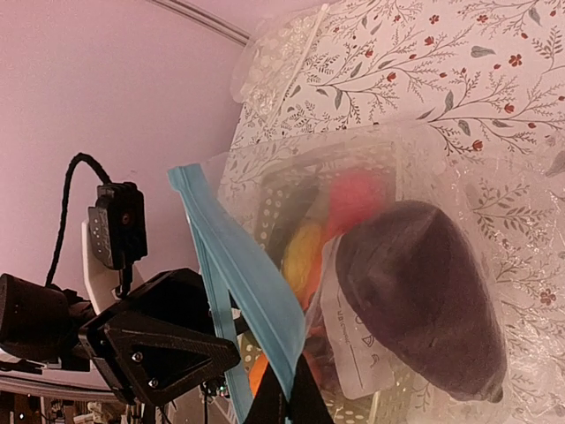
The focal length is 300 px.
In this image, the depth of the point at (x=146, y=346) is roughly 15 centimetres.
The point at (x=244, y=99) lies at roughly 61 centimetres from the camera.
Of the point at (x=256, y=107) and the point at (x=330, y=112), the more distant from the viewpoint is the point at (x=256, y=107).
